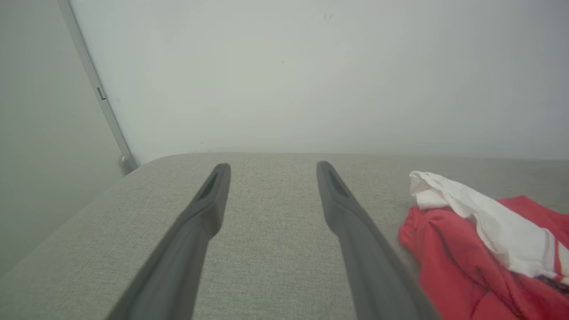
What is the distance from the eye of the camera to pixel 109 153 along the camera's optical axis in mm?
669

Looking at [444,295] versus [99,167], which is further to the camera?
[99,167]

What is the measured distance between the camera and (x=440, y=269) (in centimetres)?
15.3

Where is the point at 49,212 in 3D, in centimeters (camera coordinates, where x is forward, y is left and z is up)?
(49.8, 57.6, -14.8)

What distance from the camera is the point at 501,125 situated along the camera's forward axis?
535 mm

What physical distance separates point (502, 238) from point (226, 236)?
0.260 m

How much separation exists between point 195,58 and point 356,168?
0.483 meters

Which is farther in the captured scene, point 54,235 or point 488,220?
point 54,235

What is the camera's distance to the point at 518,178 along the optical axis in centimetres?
32.2

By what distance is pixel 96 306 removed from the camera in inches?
7.60

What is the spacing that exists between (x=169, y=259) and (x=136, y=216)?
0.995ft

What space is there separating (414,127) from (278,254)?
0.513 m

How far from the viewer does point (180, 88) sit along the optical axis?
1.991ft

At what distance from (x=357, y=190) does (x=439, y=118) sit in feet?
1.294

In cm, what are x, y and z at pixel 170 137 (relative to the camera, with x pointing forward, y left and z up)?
(69.3, 36.8, 4.6)

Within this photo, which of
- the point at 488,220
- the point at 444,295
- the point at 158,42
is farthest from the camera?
the point at 158,42

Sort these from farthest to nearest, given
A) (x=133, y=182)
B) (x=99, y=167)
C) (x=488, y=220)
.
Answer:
(x=99, y=167) → (x=133, y=182) → (x=488, y=220)

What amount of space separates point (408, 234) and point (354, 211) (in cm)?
18.8

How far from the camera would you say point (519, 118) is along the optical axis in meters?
0.521

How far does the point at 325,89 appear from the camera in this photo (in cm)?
55.3

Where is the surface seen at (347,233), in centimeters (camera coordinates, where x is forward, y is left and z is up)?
(7.1, -2.1, -2.7)

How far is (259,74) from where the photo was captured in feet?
1.830
